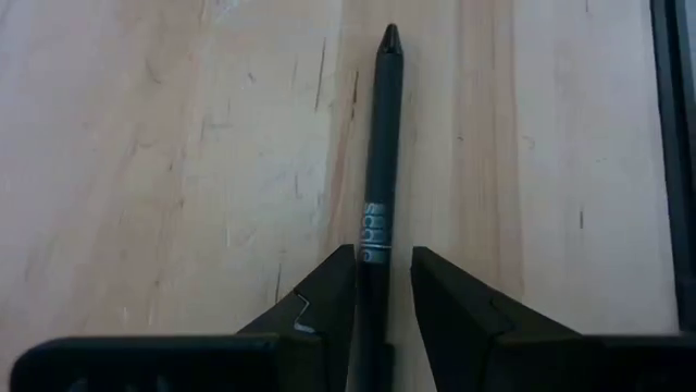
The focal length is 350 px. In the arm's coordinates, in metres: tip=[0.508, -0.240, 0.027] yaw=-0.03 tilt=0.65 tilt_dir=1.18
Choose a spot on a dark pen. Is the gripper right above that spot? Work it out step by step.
Dark pen: pixel (377, 163)
Where the gripper would land: (383, 261)
Offset right in the image ≈ -0.004 m
Offset up in the image ≈ 0.029 m
Image right, in the arm's axes = (cos(yaw), sin(yaw)) = (cos(-0.03), sin(-0.03)) = (1.000, -0.030)
Image up, in the arm's axes = (-sin(yaw), cos(yaw)) = (0.030, 1.000)
Move = offset right * image right + offset up * image up = -0.004 * (1.000, -0.030) + 0.029 * (0.030, 1.000) = (-0.003, 0.029) m
New position = tip + move = (0.508, -0.240) + (-0.003, 0.029) = (0.505, -0.211) m
Distance to move = sqrt((-0.003)^2 + 0.029^2) = 0.029 m
Lined up (within 0.02 m)? 0.029 >= 0.02, so no
